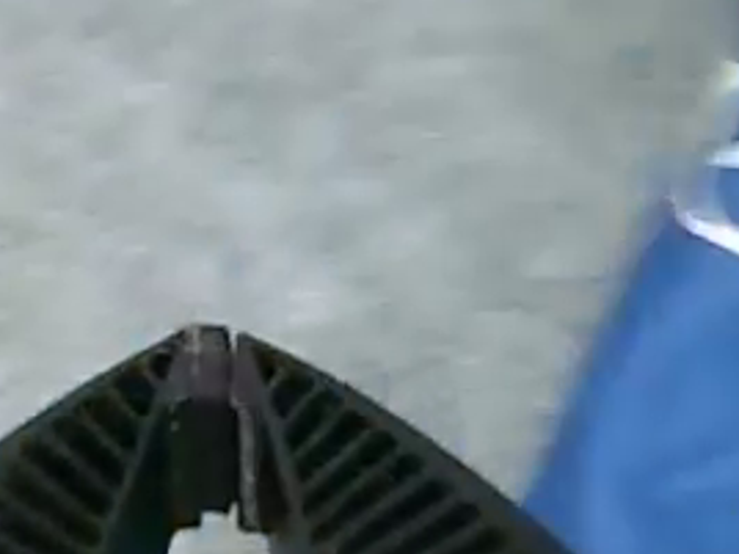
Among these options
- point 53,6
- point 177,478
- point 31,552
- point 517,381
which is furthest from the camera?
point 517,381

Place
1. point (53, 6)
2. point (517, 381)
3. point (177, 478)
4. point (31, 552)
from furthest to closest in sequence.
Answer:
1. point (517, 381)
2. point (53, 6)
3. point (177, 478)
4. point (31, 552)

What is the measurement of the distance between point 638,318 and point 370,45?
0.069 m

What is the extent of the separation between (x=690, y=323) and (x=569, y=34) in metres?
0.059

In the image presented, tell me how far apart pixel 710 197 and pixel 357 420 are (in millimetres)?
119

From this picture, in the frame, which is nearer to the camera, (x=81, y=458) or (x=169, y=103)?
(x=81, y=458)

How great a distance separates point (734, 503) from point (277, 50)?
0.396 ft

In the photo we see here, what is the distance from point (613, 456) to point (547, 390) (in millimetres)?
19

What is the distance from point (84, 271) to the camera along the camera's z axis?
0.706 ft

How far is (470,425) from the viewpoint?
23.5 centimetres

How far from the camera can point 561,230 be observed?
0.217 m

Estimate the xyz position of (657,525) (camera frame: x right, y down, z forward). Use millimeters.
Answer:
(53, 45, 244)

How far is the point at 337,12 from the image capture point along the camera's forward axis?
0.643ft

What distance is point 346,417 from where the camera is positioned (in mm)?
115

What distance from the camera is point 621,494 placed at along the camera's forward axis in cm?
24.2

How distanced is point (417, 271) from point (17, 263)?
6.9 centimetres

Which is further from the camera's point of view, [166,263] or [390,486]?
[166,263]

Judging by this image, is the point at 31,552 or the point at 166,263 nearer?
the point at 31,552

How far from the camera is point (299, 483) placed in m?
0.107

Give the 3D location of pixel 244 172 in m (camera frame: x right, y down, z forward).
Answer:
(-0.021, -0.017, 0.208)

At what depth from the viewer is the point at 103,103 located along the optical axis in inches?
7.89

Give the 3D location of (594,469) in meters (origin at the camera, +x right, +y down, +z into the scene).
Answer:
(0.041, 0.035, 0.240)

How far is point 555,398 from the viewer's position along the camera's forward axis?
23.3cm
